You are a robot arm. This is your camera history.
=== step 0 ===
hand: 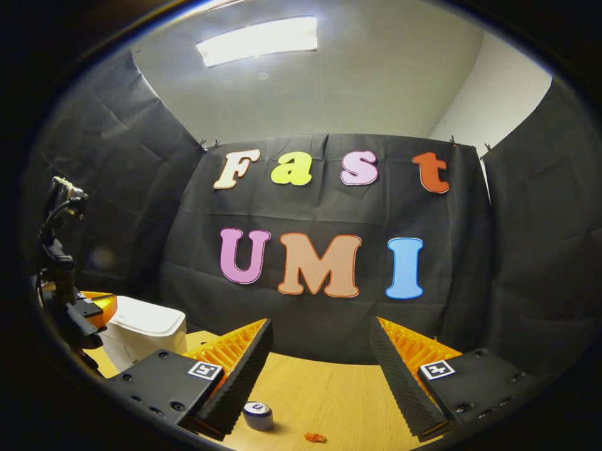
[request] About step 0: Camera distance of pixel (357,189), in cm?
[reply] Roughly 104.2 centimeters.
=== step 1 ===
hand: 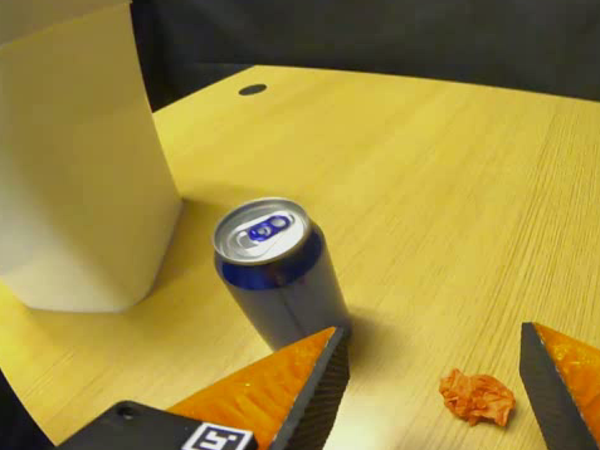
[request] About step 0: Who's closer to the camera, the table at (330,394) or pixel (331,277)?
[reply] The table at (330,394).
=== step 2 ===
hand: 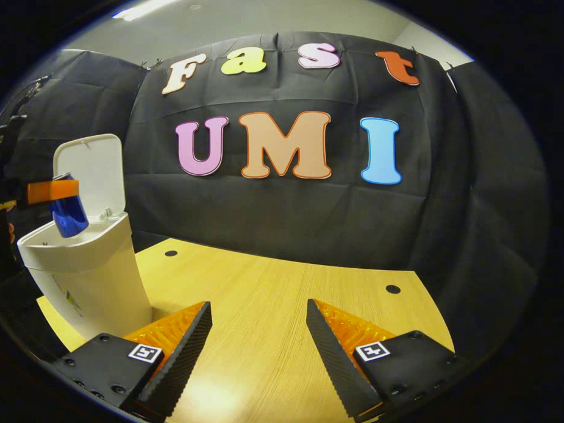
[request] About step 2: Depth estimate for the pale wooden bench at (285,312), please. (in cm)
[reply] Roughly 42.9 centimeters.
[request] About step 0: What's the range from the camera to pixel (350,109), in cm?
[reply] Roughly 229.1 centimeters.
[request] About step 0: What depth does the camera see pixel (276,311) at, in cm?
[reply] Roughly 80.3 centimeters.
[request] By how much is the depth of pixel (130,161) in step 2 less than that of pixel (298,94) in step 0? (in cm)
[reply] 118.1 centimeters.
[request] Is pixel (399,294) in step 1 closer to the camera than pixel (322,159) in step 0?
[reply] Yes.
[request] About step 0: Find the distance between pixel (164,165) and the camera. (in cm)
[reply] Roughly 107.8 centimeters.
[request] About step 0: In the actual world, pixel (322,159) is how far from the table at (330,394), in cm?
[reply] Roughly 132.2 centimeters.
